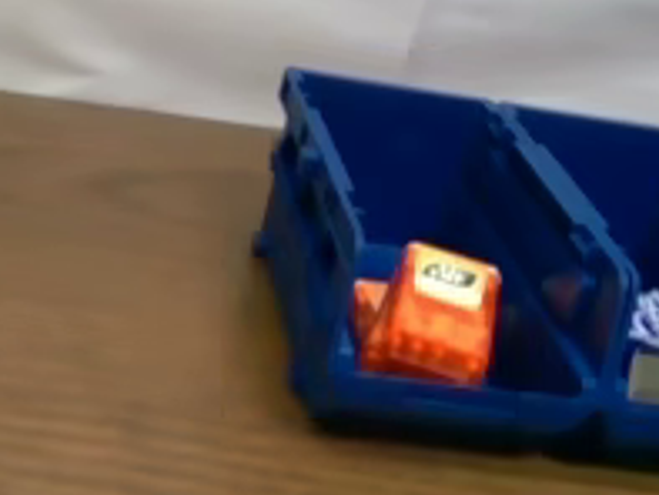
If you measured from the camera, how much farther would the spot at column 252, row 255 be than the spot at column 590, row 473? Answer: 74 mm
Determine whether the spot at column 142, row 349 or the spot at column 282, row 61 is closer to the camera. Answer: The spot at column 142, row 349
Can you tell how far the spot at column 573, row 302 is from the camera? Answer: 417 mm
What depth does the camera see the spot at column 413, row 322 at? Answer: 404 mm
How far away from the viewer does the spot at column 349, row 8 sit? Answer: 603 mm
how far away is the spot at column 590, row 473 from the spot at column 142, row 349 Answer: 173 mm
